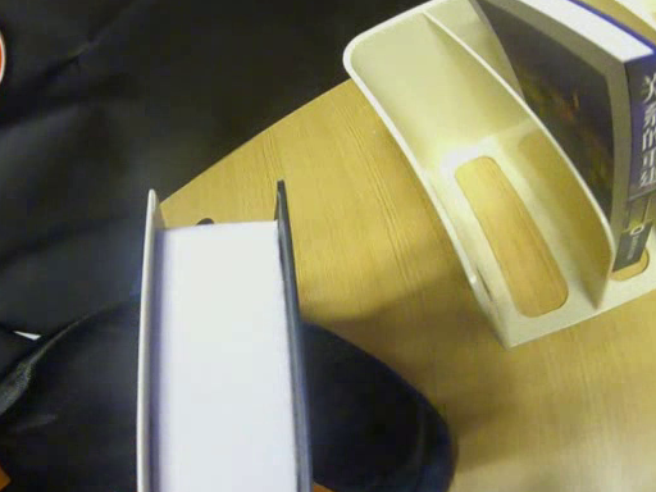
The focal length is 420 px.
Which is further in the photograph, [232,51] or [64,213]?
[64,213]

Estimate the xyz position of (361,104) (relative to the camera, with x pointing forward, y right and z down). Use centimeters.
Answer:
(53.9, 5.7, -22.1)

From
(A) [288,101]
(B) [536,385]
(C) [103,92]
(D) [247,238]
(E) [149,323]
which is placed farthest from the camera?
(A) [288,101]

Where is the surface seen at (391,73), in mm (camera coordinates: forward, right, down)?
(329, 65, -170)

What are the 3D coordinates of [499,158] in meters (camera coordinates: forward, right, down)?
(0.388, 0.180, -0.104)

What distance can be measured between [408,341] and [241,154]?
408 mm

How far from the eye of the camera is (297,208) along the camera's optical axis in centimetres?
52.2

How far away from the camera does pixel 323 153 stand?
53.7cm

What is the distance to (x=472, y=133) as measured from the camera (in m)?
0.40

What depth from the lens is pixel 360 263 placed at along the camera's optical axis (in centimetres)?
44.2

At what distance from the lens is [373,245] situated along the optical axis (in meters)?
0.44

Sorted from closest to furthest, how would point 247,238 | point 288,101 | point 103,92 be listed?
point 247,238
point 103,92
point 288,101

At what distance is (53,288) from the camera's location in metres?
0.63

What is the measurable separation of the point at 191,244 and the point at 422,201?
0.36 metres

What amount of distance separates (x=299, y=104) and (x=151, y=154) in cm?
23.5

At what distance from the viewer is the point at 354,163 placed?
1.655 ft

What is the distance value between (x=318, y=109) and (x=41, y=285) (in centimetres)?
59.2

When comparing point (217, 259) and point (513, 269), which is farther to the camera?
point (513, 269)

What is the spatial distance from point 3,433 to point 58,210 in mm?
554

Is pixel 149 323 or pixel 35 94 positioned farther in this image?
pixel 35 94

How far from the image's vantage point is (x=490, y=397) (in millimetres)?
334

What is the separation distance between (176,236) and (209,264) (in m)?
0.01

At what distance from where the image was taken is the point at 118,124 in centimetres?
48.6
